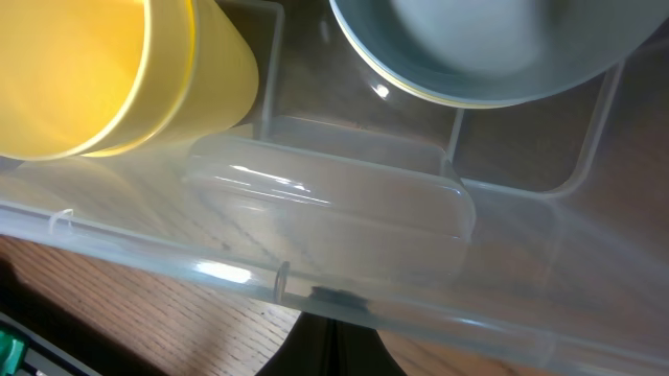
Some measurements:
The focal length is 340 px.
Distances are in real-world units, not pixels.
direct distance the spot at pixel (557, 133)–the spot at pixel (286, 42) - 152mm
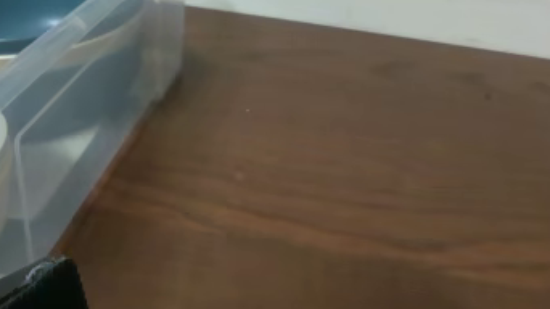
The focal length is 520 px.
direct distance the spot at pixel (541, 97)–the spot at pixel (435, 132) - 144mm
